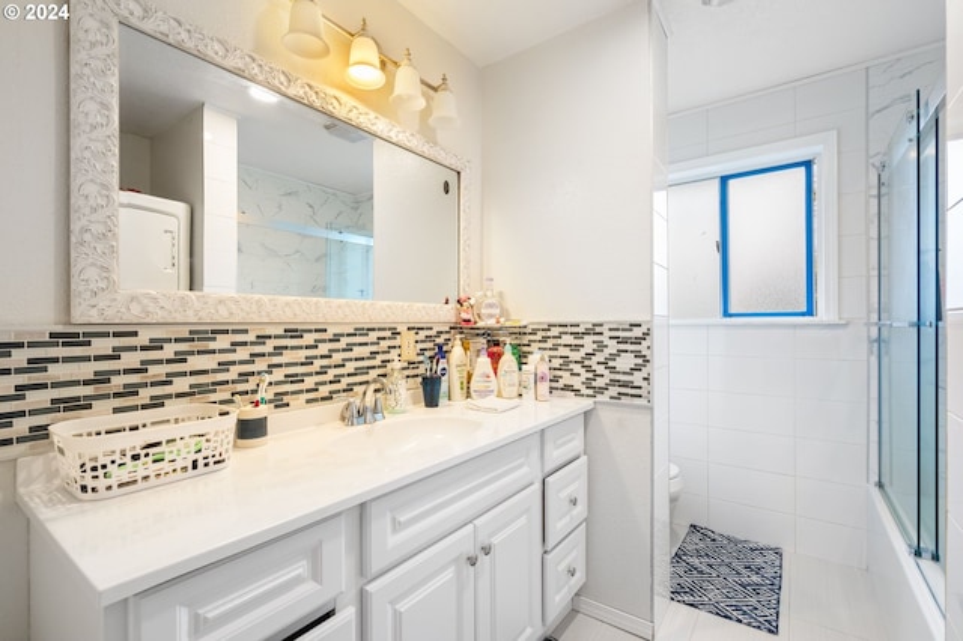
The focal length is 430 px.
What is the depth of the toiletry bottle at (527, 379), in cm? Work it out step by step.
Opposite edges: (528, 363), (528, 399)
Actual size ≈ 15.0 cm
Size in the image = 399 − 363 = 36 px
Distance = focal length × actual size ÷ size in the image = 430 × 15.0 ÷ 36 = 179.2 cm
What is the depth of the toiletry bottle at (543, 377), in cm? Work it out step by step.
Opposite edges: (542, 354), (542, 401)
Actual size ≈ 19.1 cm
Size in the image = 401 − 354 = 47 px
Distance = focal length × actual size ÷ size in the image = 430 × 19.1 ÷ 47 = 174.7 cm
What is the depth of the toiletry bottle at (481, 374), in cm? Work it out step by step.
Opposite edges: (481, 349), (484, 398)
Actual size ≈ 20.1 cm
Size in the image = √((484 − 481)² + (398 − 349)²) = 49 px
Distance = focal length × actual size ÷ size in the image = 430 × 20.1 ÷ 49 = 176.4 cm
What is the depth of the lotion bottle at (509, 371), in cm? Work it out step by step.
Opposite edges: (506, 343), (508, 399)
Actual size ≈ 23.0 cm
Size in the image = √((508 − 506)² + (399 − 343)²) = 56 px
Distance = focal length × actual size ÷ size in the image = 430 × 23.0 ÷ 56 = 176.6 cm
